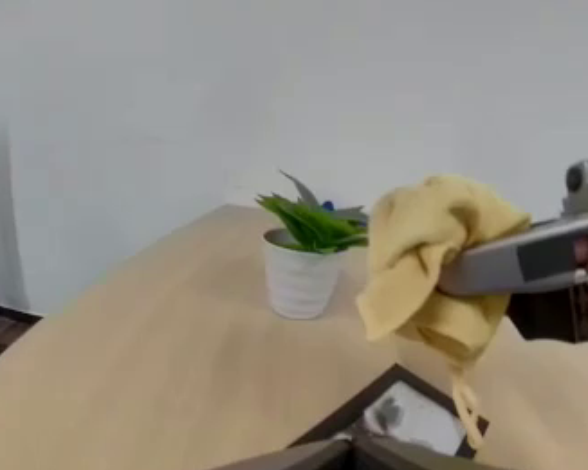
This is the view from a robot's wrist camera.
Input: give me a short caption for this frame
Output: Gripper holding a yellow cloth over a table
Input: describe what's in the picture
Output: A robot gripper holds up a yellow cloth over a light wood table with a potted green plant and a dark-framed item on it, in front of a plain pale wall.
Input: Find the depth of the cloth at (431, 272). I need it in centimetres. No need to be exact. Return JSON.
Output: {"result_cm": 11}
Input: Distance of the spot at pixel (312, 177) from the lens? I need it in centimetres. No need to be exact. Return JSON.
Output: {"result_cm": 95}
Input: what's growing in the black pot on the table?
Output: The pot is white; it holds a green leafy plant
